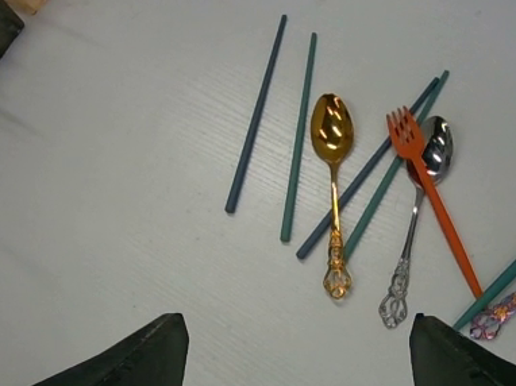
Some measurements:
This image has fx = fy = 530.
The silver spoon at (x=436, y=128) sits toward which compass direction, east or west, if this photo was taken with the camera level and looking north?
East.
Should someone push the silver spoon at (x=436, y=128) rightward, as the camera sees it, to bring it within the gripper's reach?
No.
